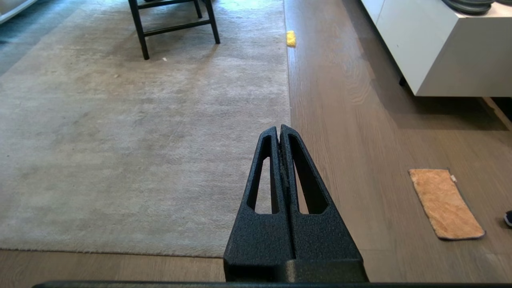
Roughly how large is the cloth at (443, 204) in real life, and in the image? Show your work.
Actual size: about 24.3 cm
Opposite edges: (423, 169), (463, 239)
Size in pixels = sqrt((463 - 423)^2 + (239 - 169)^2) = 81 px
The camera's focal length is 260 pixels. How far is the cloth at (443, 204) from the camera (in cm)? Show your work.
Distance from the camera = focal length * actual size / size in pixels = 260 * 24.3 / 81 = 78.0 cm
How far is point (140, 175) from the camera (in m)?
0.904
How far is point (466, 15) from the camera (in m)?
0.766
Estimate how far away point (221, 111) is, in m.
1.103
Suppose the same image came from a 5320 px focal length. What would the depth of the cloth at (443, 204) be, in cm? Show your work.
Distance from the camera = focal length * actual size / size in pixels = 5320 * 24.3 / 81 = 1596.0 cm
